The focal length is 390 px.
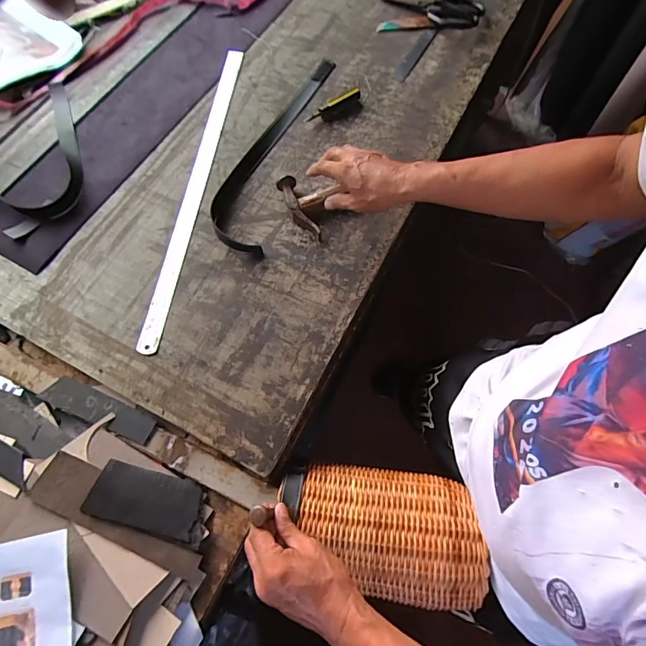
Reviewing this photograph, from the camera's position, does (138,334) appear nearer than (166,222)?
Yes

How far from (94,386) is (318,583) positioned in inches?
15.85

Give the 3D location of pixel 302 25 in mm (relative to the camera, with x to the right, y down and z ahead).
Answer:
(-43, -631, 822)

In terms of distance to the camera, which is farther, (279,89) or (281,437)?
(279,89)

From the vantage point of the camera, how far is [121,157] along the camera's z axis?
692 millimetres

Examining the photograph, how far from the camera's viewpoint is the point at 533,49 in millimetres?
1699

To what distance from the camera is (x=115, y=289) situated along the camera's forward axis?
590mm

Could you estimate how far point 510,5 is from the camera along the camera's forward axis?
855 mm

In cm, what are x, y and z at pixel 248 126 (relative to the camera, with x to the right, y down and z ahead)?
(-13.7, -36.0, 71.1)

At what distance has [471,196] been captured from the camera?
1.478ft

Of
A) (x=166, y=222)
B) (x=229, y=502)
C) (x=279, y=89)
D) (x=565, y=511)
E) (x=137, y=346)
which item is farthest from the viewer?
(x=279, y=89)

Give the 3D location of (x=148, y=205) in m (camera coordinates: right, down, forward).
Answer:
(-0.292, -0.197, 0.649)

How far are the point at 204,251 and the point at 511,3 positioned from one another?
87.9 centimetres

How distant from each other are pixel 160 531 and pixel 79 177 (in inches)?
23.25

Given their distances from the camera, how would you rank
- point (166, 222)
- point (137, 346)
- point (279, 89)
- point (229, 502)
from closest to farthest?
point (229, 502), point (137, 346), point (166, 222), point (279, 89)

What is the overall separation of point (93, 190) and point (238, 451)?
0.517m

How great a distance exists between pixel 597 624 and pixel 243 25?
1051 millimetres

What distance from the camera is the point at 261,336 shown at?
0.555 meters

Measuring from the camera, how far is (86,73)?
0.784 meters

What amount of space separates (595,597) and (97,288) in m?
0.661

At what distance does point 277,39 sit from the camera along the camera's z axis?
31.27 inches

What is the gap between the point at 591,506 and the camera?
0.842ft

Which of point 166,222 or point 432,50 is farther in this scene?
point 432,50
